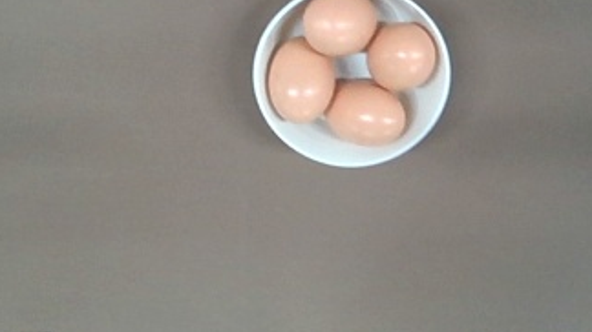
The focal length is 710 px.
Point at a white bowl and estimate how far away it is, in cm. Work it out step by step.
Pixel: (307, 139)
Edges: (284, 141), (420, 6)
Apparent span = √((420 - 284)² + (141 - 6)²) = 192 px
Physical span ≈ 12.3 cm
Depth = focal length · physical span / apparent span = 710 · 12.3 / 192 = 45.5 cm
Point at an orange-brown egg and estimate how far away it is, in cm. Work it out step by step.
Pixel: (402, 53)
Edges: (368, 57), (435, 57)
Apparent span = 435 - 368 = 67 px
Physical span ≈ 4.1 cm
Depth = focal length · physical span / apparent span = 710 · 4.1 / 67 = 43.4 cm
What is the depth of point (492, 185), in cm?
51.0
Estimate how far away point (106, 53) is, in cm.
47.7
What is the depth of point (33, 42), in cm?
47.5
